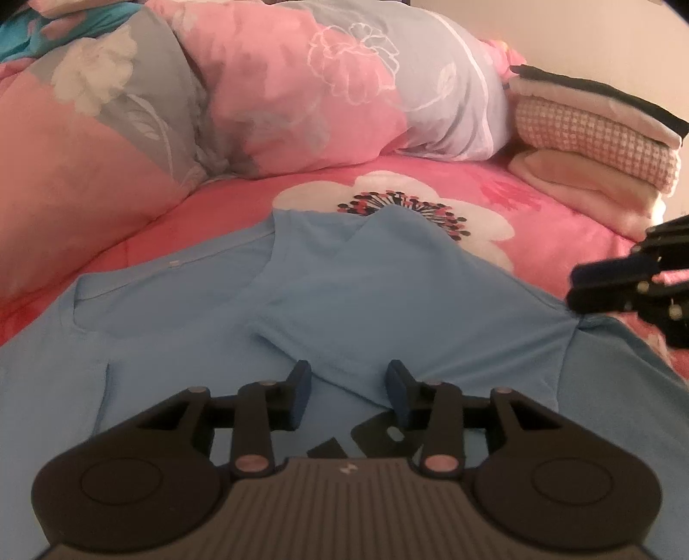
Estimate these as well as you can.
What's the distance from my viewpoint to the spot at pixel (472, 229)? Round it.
~30 centimeters
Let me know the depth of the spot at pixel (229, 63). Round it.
~24 centimeters
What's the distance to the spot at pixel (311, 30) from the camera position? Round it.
~26 centimeters
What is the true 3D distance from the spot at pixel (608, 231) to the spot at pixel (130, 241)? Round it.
~61 centimeters
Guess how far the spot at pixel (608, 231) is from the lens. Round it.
~35 centimeters
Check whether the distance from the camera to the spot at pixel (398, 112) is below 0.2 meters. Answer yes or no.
no
